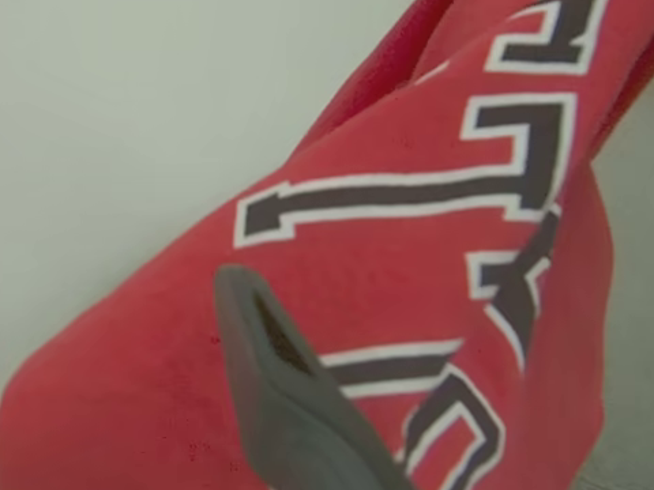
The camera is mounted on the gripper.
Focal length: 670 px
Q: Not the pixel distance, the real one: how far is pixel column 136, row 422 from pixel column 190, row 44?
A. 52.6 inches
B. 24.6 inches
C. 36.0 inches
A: B. 24.6 inches
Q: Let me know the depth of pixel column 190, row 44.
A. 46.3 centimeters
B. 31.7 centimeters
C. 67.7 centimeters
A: C. 67.7 centimeters
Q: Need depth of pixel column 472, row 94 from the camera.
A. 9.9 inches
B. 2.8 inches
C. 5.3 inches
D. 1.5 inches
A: C. 5.3 inches
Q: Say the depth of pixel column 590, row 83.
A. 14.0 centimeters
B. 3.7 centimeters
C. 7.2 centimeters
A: A. 14.0 centimeters
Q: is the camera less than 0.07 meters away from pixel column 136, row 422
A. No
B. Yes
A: A. No
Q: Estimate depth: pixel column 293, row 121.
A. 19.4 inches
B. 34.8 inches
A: B. 34.8 inches
